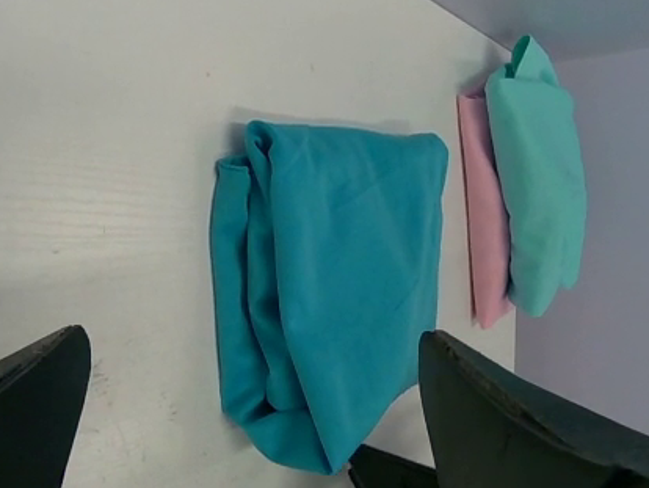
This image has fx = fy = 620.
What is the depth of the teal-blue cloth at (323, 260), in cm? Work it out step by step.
True span ≈ 20.1 cm
Opposite edges: (308, 470), (333, 127)
Span in pixels = √((333 - 308)² + (470 - 127)²) = 344 px
Distance from the camera = focal length · true span / span in pixels = 620 · 20.1 / 344 = 36.2 cm
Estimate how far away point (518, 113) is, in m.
0.568
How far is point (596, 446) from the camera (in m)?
0.078
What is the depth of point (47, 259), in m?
0.260
